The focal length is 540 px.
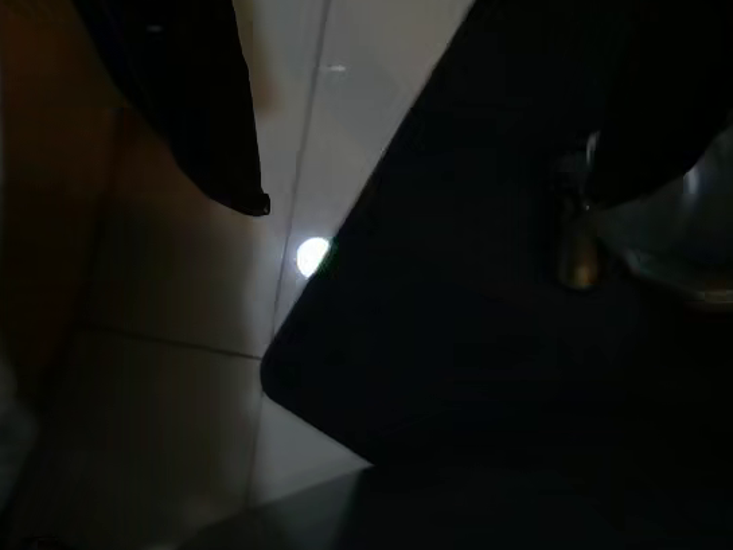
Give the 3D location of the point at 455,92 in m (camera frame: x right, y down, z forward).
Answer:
(0.109, -0.223, 0.643)

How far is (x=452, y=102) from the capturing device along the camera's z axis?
2.112 ft

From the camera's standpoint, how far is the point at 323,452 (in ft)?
2.20

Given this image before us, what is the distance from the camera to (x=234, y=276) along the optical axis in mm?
684

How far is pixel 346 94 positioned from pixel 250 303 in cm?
29.0

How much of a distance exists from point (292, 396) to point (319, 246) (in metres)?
0.19

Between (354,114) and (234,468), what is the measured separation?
466mm

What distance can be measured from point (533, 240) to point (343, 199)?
237mm

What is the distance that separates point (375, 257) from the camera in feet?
2.17

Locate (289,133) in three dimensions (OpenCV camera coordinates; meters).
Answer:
(-0.098, -0.180, 0.681)

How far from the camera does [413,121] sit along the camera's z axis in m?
0.65

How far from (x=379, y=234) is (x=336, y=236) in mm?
55

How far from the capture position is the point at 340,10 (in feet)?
2.18

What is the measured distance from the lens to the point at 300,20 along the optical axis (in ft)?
2.22

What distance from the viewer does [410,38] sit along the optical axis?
65.1cm

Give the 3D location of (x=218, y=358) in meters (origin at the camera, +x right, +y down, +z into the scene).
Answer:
(-0.186, 0.106, 0.679)

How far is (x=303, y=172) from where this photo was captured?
682mm

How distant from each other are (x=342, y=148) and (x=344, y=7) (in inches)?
7.05
